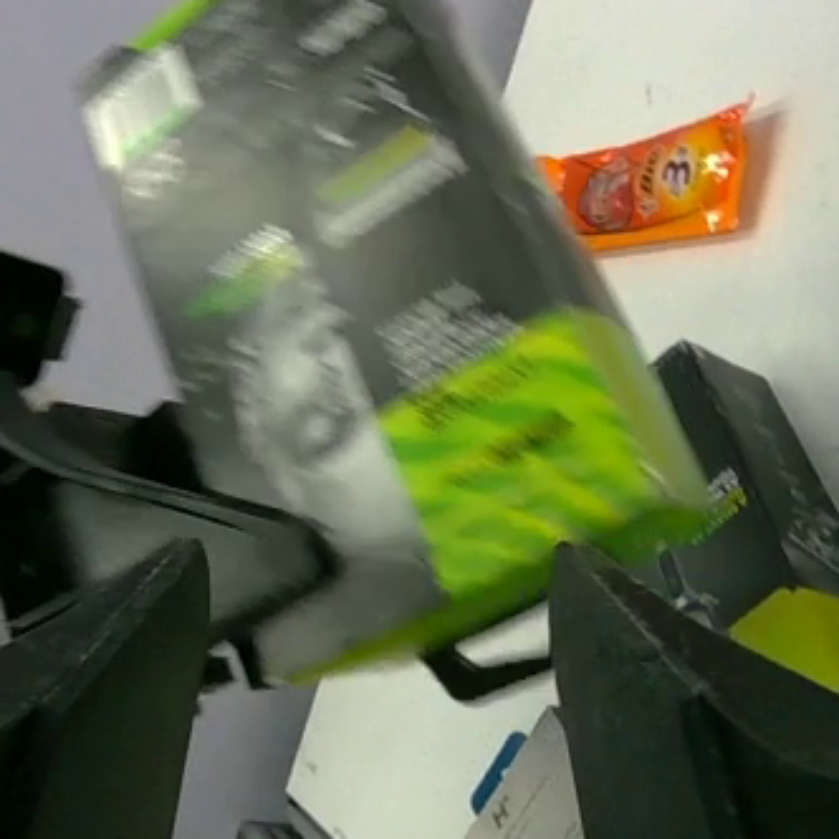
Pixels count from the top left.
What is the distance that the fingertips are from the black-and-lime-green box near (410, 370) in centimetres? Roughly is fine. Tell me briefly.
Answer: approx 7 centimeters
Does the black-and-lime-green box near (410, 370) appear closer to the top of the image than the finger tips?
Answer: yes
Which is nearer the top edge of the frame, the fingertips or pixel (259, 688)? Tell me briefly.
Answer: The fingertips are closer to the top edge than pixel (259, 688).
